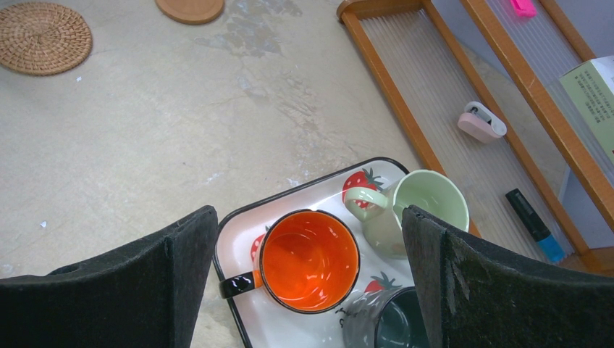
the dark grey cup near (394, 318) forward distance from tips along the gripper's pointing direction (millimetres) = 16
the orange cup near (310, 259) along-axis offset from fingertips (millimetres) = 63
required lateral move for the strawberry tray near (238, 217) = left
the strawberry tray near (238, 217) forward distance from tips along the gripper's pointing direction (millimetres) = 98
the dark grey cup near (394, 318) left or right of hand = right
